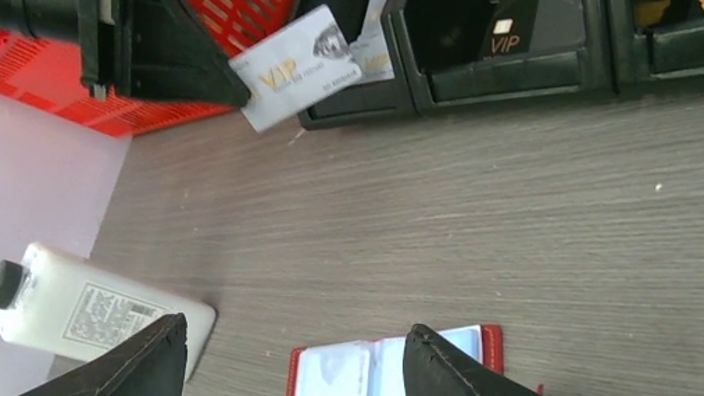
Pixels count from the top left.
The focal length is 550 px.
The breadth of the pale credit card at column 302, row 64 is about 0.07 m.
